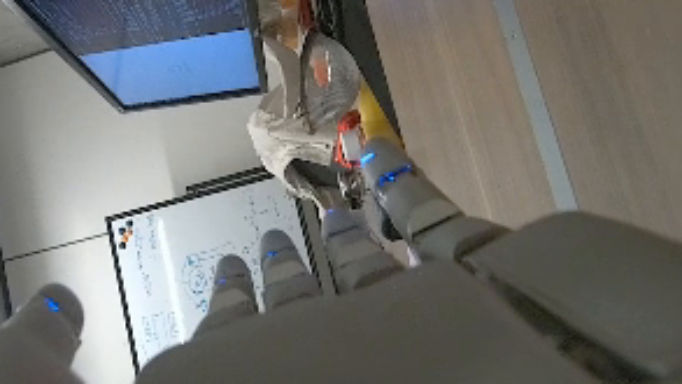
camera depth of the monitor - 0.8 m
